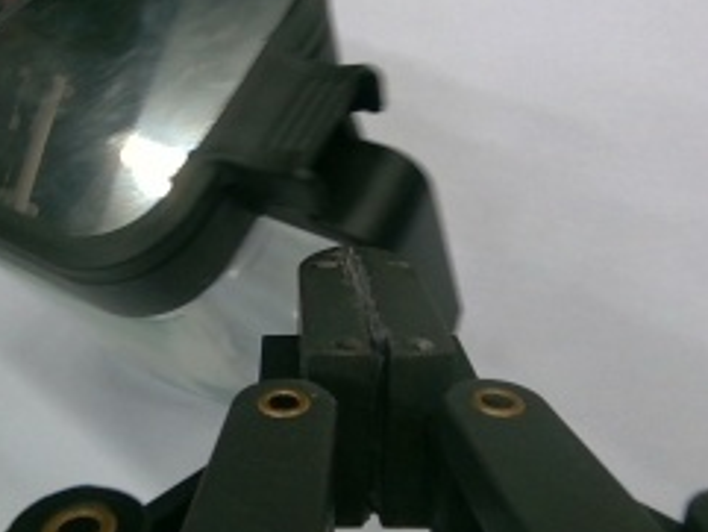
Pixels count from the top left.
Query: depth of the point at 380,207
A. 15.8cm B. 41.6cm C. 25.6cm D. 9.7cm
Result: D
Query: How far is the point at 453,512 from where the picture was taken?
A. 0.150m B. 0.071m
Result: B
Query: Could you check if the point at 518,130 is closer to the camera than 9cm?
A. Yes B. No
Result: B
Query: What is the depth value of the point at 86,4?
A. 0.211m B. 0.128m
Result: B
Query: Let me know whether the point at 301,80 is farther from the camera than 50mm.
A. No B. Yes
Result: B
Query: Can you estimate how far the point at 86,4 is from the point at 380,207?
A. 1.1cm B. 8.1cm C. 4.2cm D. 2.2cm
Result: B
